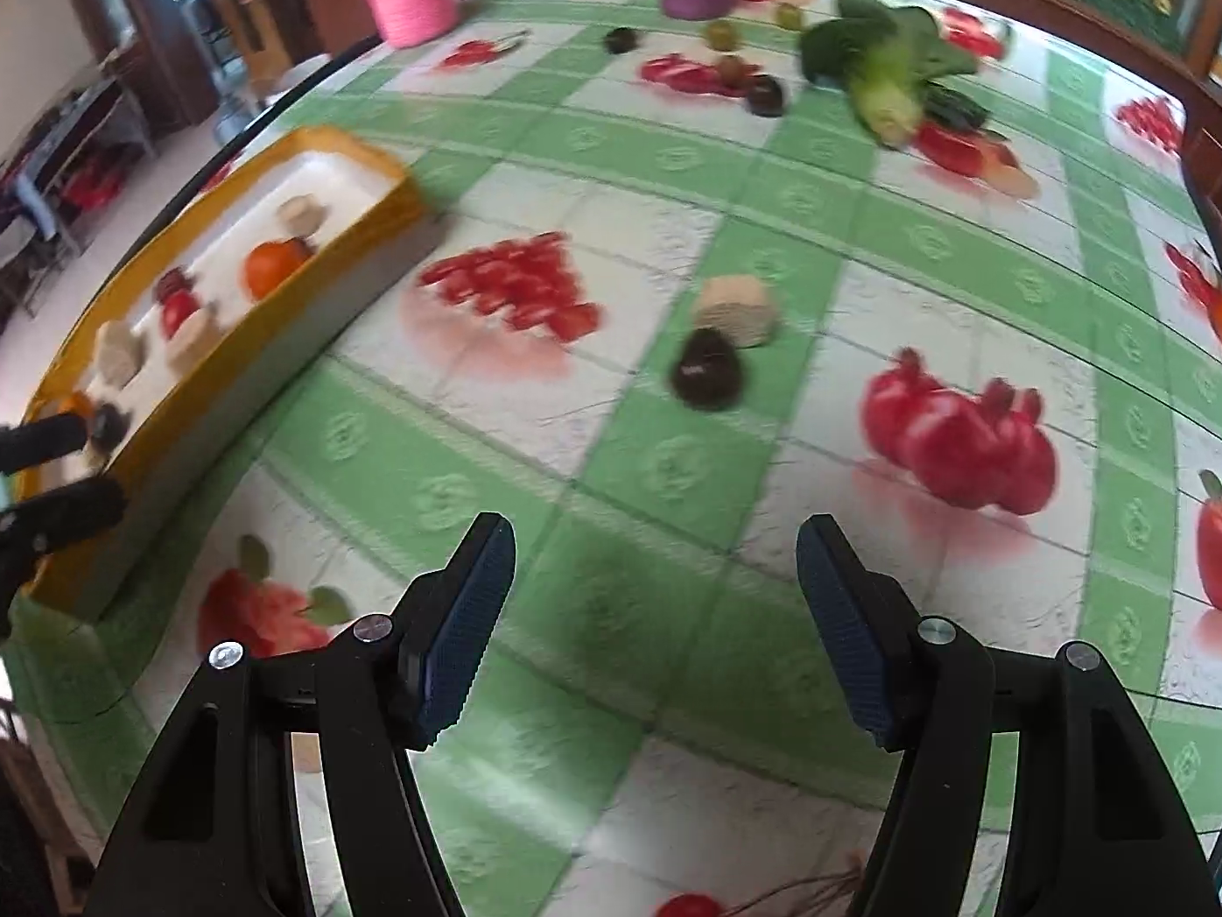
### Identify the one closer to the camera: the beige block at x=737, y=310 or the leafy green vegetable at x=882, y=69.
beige block

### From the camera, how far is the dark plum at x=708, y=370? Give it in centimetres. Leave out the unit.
17.6

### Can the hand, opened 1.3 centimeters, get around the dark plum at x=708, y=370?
no

